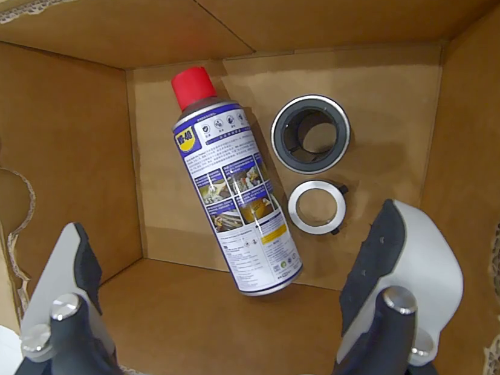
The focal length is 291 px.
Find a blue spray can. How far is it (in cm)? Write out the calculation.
Position in the image: (235, 185)
Opposite edges: (187, 69), (273, 292)
Apparent size = √((273 − 187)² + (292 − 69)²) = 239 px
Physical size ≈ 19.6 cm
Distance = focal length × physical size / apparent size = 291 × 19.6 / 239 = 23.9 cm
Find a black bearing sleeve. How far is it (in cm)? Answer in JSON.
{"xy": [308, 135], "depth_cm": 25.5}
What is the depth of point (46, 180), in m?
0.228
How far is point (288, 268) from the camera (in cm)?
24.2
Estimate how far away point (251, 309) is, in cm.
26.0
